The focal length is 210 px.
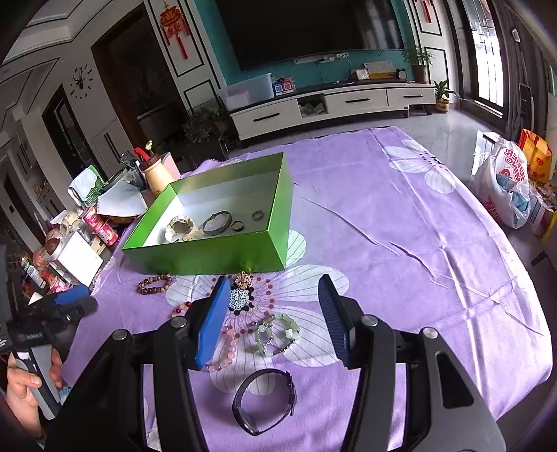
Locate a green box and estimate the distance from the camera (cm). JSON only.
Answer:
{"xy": [223, 256], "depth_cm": 26.3}

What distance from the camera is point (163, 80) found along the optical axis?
2.680 meters

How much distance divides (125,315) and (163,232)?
19.2cm

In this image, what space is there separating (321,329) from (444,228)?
0.218 m

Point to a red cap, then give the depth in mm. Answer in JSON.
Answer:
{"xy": [141, 153], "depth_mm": 451}

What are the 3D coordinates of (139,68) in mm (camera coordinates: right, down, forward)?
(-2230, -2579, 2229)

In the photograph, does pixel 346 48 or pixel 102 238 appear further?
pixel 346 48

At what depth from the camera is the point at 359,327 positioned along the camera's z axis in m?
0.073

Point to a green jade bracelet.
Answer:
[276, 333]

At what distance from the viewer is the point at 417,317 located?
0.560ft

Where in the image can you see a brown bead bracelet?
[155, 283]

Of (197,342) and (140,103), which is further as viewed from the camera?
(140,103)

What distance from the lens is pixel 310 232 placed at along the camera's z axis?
1.014ft

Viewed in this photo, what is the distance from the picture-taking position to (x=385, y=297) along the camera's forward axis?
0.665 ft

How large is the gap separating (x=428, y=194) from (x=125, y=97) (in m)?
3.158

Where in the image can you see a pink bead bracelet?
(226, 347)

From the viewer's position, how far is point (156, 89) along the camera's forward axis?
279.2 cm

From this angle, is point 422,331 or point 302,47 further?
point 302,47

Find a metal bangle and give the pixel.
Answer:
(217, 222)

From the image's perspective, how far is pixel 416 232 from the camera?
0.248 meters

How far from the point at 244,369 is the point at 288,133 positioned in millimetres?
1951

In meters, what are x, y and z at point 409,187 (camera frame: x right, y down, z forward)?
(0.231, -0.066, 0.312)

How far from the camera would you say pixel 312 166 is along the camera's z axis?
0.449m
